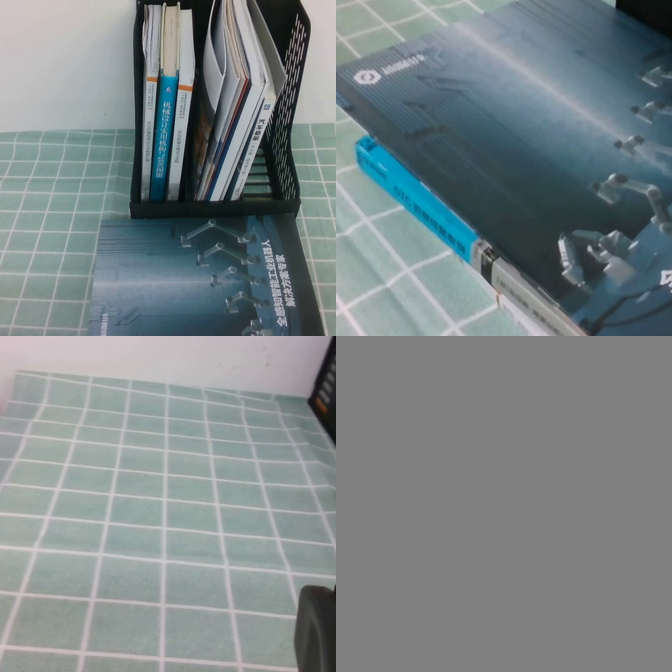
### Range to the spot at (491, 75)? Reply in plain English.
Maybe 47.0 cm.

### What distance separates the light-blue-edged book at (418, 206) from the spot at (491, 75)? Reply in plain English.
Approximately 11.3 cm.

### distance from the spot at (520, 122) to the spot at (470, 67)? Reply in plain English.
Close to 7.0 cm.

